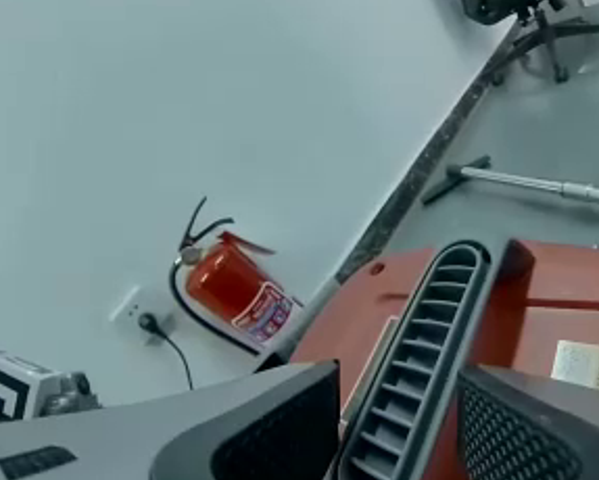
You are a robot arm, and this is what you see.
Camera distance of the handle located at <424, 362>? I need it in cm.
Approximately 10.0 centimetres.

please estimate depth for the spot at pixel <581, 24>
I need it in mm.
Depth: 793 millimetres.

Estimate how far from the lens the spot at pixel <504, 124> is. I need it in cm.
Roughly 93.6 centimetres from the viewpoint.

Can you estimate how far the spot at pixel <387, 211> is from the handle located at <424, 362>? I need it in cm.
It's about 86.9 centimetres.

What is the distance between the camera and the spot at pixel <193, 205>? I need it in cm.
It's roughly 67.9 centimetres from the lens.

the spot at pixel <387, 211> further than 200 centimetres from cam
no

